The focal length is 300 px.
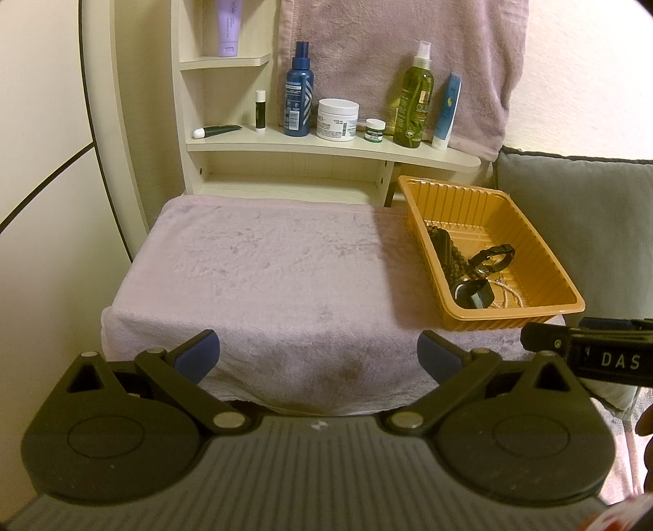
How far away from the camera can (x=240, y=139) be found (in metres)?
0.42

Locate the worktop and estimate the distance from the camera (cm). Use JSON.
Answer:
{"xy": [265, 286], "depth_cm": 33.2}

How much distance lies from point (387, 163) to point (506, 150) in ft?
0.82

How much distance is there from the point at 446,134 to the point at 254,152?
1.076ft

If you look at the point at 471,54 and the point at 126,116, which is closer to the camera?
the point at 471,54

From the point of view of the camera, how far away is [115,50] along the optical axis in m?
0.32

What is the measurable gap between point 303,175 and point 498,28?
1.460ft

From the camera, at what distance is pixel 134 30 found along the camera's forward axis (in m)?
0.33

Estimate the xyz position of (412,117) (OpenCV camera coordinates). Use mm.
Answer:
(140, -215, 411)

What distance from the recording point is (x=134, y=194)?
0.51m

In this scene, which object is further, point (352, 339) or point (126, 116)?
point (126, 116)

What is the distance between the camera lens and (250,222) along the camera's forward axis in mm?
415

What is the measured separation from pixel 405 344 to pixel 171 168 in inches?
20.46

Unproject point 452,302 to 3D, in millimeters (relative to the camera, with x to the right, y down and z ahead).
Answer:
(122, 38, 260)

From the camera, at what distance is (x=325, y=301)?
0.33m

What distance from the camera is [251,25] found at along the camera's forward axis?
35.5cm

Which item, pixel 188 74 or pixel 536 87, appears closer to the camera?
pixel 188 74

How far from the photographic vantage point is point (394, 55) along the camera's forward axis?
381 mm
